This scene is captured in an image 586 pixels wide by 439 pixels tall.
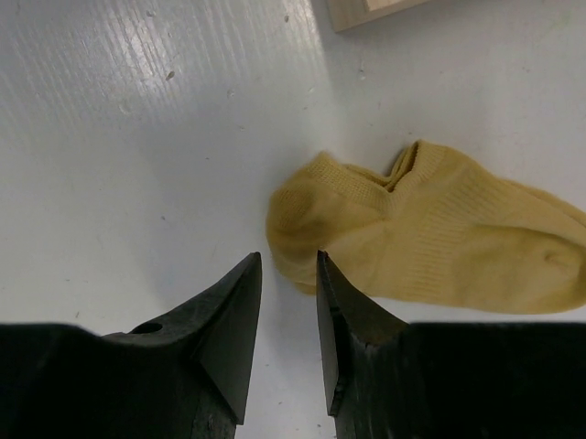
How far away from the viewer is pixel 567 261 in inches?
6.76

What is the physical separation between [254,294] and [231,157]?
6.1cm

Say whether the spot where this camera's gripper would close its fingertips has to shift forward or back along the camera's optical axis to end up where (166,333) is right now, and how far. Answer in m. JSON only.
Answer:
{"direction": "back", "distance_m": 0.079}

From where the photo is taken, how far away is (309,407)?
0.211m

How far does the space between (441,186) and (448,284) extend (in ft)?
0.179

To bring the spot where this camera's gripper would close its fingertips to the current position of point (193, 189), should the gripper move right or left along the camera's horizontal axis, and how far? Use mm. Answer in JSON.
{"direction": "left", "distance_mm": 42}

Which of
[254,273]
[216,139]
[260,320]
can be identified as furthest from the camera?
[260,320]

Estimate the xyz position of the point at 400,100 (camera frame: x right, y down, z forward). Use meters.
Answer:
(0.043, -0.050, 0.153)

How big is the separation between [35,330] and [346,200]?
129mm

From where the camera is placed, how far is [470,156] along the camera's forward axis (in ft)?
0.538

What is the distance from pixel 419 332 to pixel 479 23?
15.5 cm

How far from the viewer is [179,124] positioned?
0.150m

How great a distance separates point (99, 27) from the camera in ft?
0.442

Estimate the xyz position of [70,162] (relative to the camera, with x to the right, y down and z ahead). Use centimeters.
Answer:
(-9.8, -2.4, 15.1)

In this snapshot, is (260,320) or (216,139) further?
(260,320)

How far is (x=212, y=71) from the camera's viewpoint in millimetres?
143

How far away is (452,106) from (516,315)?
0.129 m

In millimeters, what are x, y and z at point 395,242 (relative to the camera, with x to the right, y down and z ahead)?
(43, 11, 164)

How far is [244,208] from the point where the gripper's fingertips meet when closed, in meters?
0.034

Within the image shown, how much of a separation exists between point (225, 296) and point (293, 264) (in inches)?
2.64

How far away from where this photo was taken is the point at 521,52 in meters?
0.149

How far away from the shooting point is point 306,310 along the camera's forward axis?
187 mm

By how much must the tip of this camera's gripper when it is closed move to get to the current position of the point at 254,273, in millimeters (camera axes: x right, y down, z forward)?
(-11, 2, -19)

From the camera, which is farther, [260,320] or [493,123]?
[260,320]

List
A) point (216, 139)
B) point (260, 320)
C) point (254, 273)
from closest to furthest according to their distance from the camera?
point (254, 273) < point (216, 139) < point (260, 320)

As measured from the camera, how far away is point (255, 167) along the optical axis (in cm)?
15.8

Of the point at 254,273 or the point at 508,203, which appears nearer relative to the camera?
the point at 254,273
